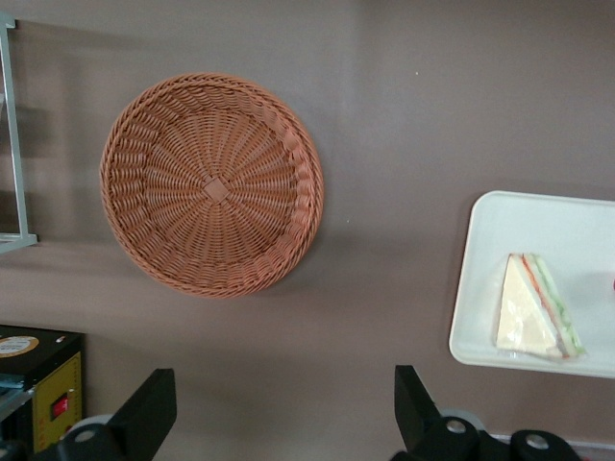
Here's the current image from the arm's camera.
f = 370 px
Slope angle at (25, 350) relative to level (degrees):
90
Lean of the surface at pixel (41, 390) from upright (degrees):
3
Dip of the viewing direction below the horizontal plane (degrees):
80
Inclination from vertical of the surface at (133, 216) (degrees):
30
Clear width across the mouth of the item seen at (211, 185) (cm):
27.5
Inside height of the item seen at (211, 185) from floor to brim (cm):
4.5
